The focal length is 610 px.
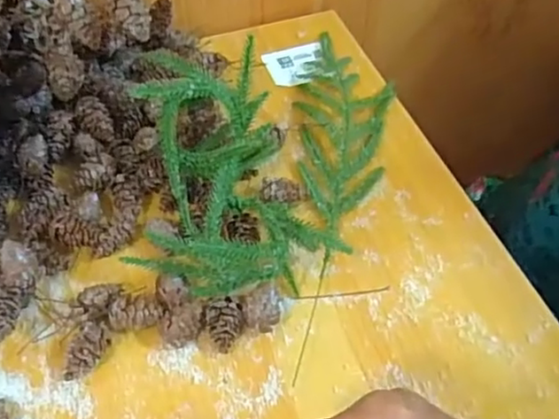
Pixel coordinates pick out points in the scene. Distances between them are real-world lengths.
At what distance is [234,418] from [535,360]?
185 mm

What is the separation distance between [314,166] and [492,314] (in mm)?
163

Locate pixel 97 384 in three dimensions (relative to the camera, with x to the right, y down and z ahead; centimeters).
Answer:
(-11.1, 10.7, 35.9)

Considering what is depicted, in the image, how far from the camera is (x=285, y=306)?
39.7 centimetres

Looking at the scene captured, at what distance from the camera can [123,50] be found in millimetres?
523

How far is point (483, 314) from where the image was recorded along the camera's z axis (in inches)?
15.83

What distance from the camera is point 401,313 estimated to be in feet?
1.312

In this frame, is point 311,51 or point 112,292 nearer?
point 112,292

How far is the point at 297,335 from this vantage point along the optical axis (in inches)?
15.13

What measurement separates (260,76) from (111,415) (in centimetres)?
32.2

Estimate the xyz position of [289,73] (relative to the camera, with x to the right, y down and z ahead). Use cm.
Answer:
(0.7, -12.1, 55.1)

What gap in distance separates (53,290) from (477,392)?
276 mm

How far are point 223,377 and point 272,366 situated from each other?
0.031 m

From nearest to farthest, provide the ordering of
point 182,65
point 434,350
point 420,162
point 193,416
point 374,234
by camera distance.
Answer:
point 193,416 → point 434,350 → point 374,234 → point 420,162 → point 182,65

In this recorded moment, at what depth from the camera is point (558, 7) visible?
0.754 metres

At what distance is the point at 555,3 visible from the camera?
0.750 metres

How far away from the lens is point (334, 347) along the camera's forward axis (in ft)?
1.252

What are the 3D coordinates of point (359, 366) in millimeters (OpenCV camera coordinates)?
(48, 96, 375)

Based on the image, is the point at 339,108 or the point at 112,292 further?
the point at 339,108

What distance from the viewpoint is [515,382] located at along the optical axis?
374 mm

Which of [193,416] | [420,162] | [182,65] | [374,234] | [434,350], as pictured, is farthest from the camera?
[182,65]

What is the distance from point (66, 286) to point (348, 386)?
7.69 inches

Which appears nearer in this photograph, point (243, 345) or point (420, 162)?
point (243, 345)
